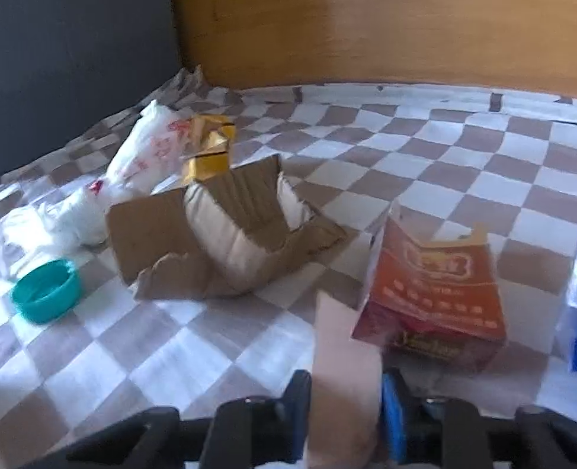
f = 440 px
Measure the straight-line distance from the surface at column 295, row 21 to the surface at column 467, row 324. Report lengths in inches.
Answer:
The distance is about 18.3 inches.
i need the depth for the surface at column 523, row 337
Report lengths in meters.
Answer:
Roughly 0.164 meters.
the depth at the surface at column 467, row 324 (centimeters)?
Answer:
14.3 centimeters, roughly.
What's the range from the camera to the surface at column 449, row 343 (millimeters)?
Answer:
Looks like 147 millimeters.
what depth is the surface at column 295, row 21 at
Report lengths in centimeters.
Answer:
Roughly 49.9 centimeters.
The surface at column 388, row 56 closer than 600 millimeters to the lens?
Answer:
yes
